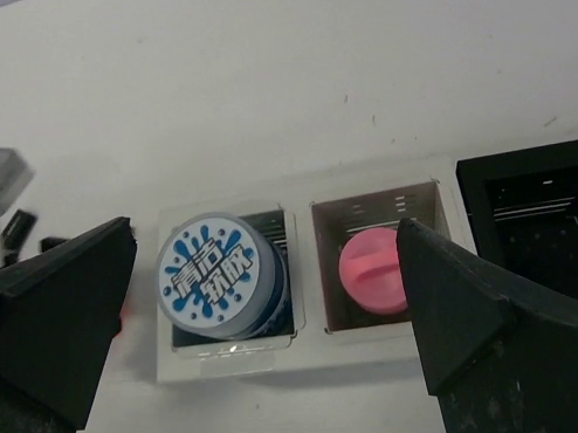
**Question:** Sideways, where's the pink tube compared to the fingertips? Reply in plain English.
**Answer:** Lining my fingers up with the pink tube takes a sideways move of 5.1 cm right.

**Question:** Project the fingertip-to-pink tube vector onto the approach axis: how long is it? Reply in plain English.
**Answer:** The forward offset of the pink tube from the gripper's fingertips along the approach axis is 2.6 cm.

**Question:** Along the approach direction, how far is the white organizer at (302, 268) past the fingertips? Reply in plain English.
**Answer:** Only counting the approach direction, the white organizer is forward of the fingertip plane by 4.4 cm.

**Question:** whats the distance to the round tin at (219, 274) from the gripper fingers
Reply in plain English.
**Answer:** Distance from the fingertips to the round tin: 9.8 cm.

**Question:** Would you say the white organizer is left or right of the gripper? Reply in plain English.
**Answer:** To reach the white organizer, the hand has to go right.

